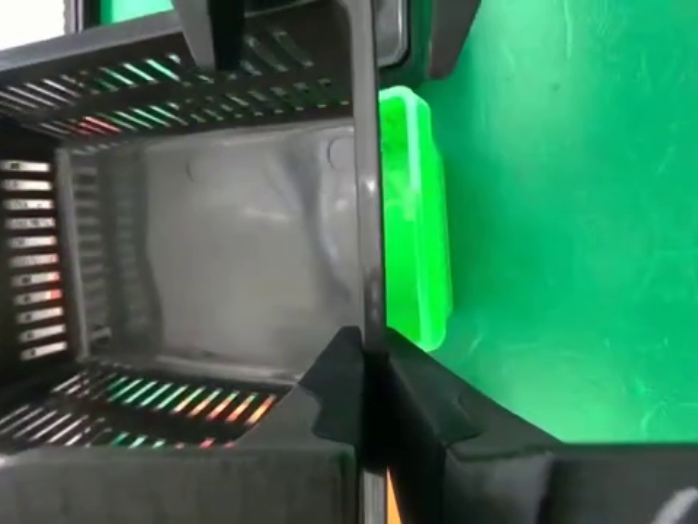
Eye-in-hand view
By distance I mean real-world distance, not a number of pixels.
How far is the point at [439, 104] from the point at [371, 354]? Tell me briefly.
8.1 in or so.
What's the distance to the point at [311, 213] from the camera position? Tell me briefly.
Somewhere near 7.2 in.
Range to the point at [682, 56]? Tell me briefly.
Roughly 8.1 in.
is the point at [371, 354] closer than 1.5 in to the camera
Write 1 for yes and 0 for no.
0
